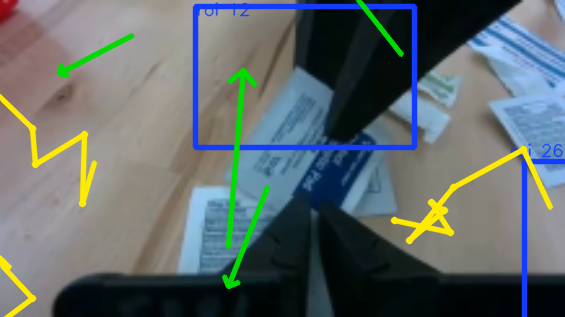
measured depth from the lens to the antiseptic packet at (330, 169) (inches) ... 4
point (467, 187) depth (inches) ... 5
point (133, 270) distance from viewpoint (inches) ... 4
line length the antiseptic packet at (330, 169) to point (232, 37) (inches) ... 4
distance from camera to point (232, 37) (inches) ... 6
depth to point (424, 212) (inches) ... 5
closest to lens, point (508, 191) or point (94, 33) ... point (508, 191)
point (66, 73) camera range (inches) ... 5
